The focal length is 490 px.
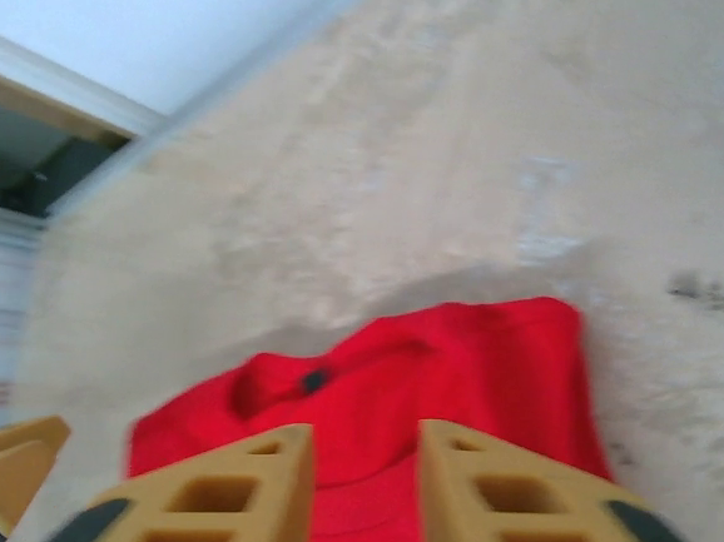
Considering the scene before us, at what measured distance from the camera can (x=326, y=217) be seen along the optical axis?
34.2 centimetres

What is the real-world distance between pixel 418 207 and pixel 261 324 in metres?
0.149

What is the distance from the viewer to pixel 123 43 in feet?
1.747

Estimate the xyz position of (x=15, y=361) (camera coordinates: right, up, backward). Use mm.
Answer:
(-484, -126, -686)

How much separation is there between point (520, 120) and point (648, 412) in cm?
15.5

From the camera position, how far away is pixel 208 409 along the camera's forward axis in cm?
31.1

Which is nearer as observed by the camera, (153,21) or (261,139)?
(261,139)

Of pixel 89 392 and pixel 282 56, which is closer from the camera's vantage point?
pixel 282 56

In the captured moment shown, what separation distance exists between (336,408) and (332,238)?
0.128 metres

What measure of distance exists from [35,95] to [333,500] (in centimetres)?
62.0

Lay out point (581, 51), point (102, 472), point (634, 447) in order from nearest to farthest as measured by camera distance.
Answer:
point (634, 447), point (581, 51), point (102, 472)

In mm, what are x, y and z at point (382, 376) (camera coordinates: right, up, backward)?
(10, -51, -239)

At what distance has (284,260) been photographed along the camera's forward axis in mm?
360

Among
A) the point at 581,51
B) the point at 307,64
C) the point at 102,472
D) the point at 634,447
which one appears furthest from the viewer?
the point at 102,472

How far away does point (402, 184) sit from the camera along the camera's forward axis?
0.304m

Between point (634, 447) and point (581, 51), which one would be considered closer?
point (634, 447)

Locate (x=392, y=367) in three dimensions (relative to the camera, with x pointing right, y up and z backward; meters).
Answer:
(0.015, -0.046, -0.238)

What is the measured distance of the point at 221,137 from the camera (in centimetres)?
45.7

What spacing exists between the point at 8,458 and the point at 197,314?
0.194m

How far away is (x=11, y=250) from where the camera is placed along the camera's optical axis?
2.457ft

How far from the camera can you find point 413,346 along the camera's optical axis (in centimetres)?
23.5

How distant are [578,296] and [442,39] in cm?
18.6

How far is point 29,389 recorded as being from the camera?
2.055 ft
